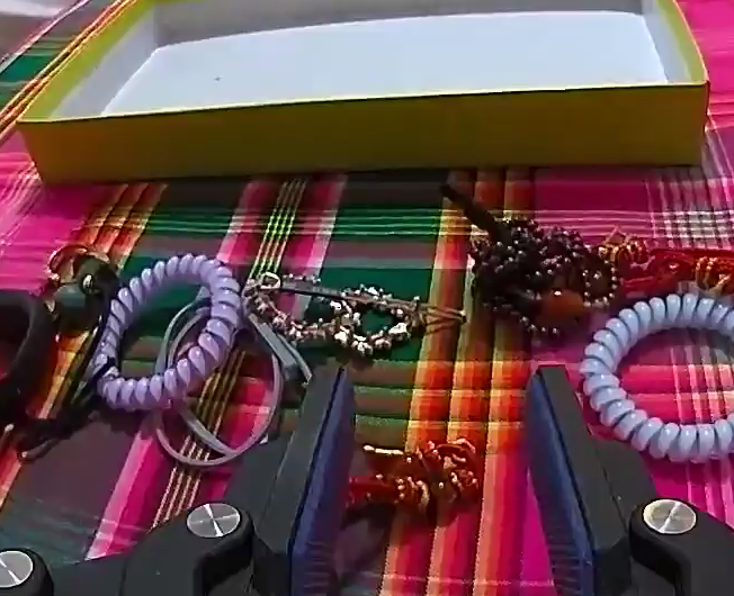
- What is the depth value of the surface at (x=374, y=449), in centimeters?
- Approximately 17.3 cm
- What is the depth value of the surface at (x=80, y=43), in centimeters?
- Approximately 40.7 cm
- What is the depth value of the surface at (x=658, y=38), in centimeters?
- Approximately 27.6 cm
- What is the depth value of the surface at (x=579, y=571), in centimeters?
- Approximately 7.6 cm
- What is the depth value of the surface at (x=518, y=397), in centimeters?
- Approximately 17.5 cm
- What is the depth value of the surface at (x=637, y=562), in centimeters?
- Approximately 7.4 cm
